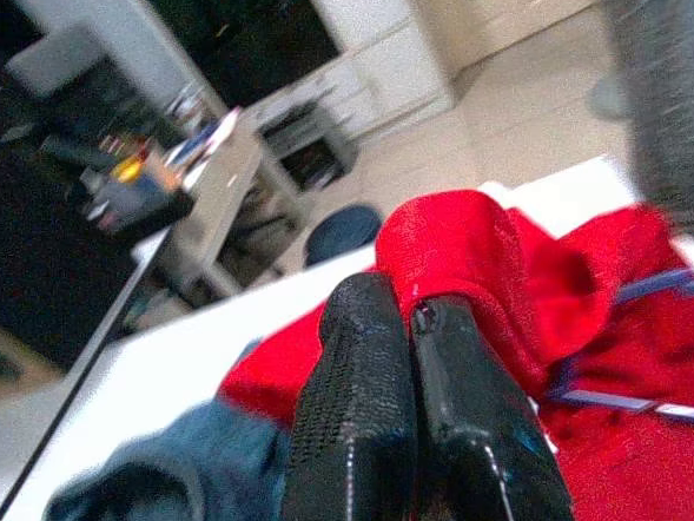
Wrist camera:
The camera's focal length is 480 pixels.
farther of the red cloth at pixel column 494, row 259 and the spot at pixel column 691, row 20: The spot at pixel column 691, row 20
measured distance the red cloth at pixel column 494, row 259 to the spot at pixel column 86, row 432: 63cm
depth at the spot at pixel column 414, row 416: 6cm
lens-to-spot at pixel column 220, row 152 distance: 117cm
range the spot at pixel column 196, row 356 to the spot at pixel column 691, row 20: 59cm
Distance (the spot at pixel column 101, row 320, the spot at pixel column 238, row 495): 67cm
